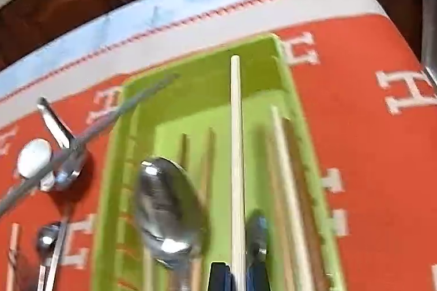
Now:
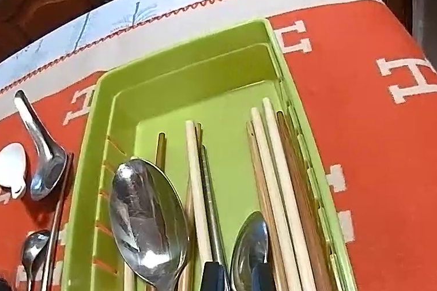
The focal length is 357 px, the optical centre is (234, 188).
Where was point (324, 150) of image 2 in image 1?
[323, 155]
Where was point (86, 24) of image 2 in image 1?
[106, 26]
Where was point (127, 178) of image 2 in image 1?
[152, 175]
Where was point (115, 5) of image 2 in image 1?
[134, 7]
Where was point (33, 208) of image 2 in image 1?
[58, 200]
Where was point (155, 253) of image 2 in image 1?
[174, 240]
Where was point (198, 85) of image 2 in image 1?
[213, 92]
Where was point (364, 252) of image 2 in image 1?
[354, 245]
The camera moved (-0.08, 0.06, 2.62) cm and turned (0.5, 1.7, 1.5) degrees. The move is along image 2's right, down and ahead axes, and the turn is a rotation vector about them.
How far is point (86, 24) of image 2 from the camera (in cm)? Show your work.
Match in image 1: (106, 26)
Lens distortion: too large to triangulate
Estimated depth ≈ 42.0 cm
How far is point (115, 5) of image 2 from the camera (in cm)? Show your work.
Match in image 1: (134, 7)
Lens distortion: too large to triangulate
Estimated depth ≈ 42.5 cm
